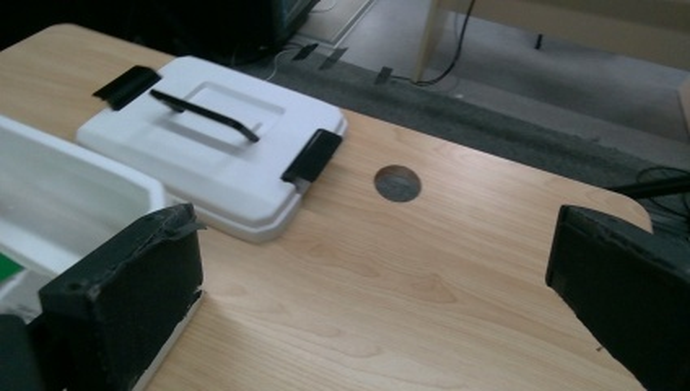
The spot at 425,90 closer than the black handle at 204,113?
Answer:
no
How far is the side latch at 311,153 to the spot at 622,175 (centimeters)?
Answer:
137.4
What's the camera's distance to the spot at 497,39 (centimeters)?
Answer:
176.4
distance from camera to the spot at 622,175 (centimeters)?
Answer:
124.8
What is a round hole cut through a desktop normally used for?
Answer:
It is normally used for passing cables through the desk.
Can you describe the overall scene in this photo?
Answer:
A light wood-grain table holds a white lid with black fittings next to an open white container, with a round hole in the tabletop nearby. Two dark gripper fingers reach in from the left and right edges. Behind the table, cables and strips of dark tape can be seen on the floor.
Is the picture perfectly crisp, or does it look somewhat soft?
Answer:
It looks somewhat soft and slightly blurry.
